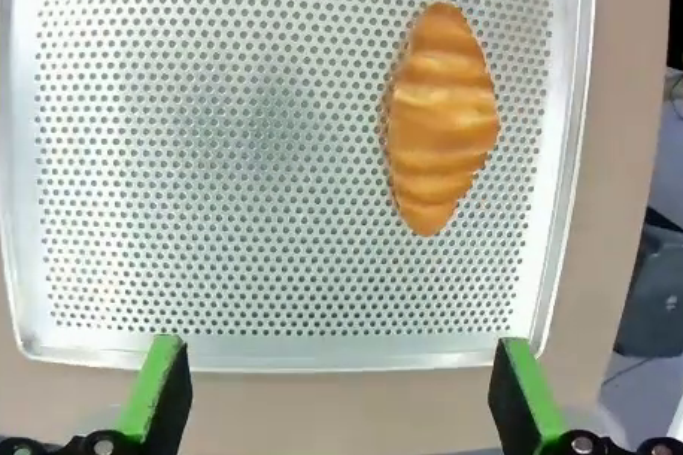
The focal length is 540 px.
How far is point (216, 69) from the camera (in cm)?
32.7
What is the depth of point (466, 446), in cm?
43.2
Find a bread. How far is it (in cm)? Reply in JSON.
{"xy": [440, 117], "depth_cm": 30.7}
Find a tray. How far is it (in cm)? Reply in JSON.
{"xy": [191, 127], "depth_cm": 33.4}
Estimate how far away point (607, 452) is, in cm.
8.7
